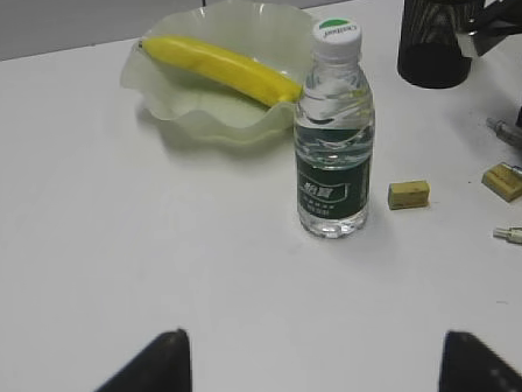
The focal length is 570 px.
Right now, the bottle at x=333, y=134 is 11.3 inches from the gripper tips.
